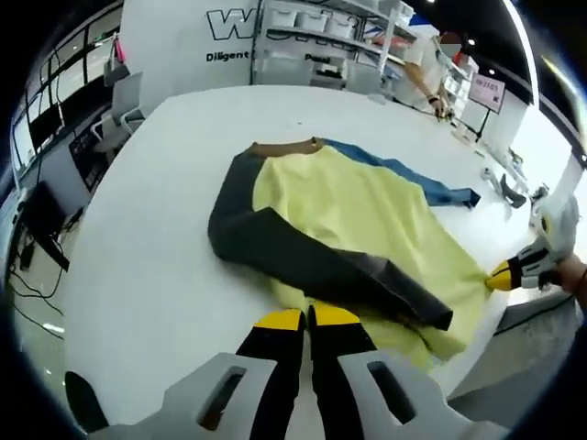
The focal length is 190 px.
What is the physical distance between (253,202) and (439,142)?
83.9 centimetres

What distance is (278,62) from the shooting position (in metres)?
1.437

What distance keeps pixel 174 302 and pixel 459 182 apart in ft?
2.119

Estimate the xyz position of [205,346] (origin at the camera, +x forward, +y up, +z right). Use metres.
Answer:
(0.128, -0.109, -0.080)

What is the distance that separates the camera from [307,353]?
0.134m

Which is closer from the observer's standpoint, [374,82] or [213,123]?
[213,123]

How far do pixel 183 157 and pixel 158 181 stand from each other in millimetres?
74

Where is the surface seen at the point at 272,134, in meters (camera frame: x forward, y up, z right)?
(0.389, 0.184, -0.055)

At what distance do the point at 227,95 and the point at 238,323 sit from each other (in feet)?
2.590

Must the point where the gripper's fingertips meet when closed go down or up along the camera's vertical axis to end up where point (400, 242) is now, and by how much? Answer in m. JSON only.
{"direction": "up", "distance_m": 0.022}

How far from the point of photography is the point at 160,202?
0.227 m

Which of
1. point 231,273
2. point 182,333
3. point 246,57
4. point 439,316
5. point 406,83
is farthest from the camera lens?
point 246,57

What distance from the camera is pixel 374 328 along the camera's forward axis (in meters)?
0.146

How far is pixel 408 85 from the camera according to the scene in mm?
1047

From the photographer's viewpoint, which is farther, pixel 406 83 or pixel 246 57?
pixel 246 57

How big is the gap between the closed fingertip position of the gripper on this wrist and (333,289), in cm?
2.8

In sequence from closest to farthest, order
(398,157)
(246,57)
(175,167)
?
(175,167) → (398,157) → (246,57)

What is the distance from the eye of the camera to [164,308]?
0.463ft

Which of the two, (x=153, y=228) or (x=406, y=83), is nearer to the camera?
(x=153, y=228)

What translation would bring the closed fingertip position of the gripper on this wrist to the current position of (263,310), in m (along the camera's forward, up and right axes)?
(0.035, -0.030, -0.028)

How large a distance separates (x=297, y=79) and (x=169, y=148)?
5.734 feet

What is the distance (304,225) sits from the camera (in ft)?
0.711

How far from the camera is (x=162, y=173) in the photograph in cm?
26.9

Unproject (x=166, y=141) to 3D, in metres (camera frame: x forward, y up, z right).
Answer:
(0.345, 0.180, -0.302)

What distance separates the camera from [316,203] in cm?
24.7

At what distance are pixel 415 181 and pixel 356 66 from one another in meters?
2.426

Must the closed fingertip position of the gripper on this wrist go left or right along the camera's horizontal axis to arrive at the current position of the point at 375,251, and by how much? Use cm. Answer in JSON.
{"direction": "right", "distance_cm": 9.2}
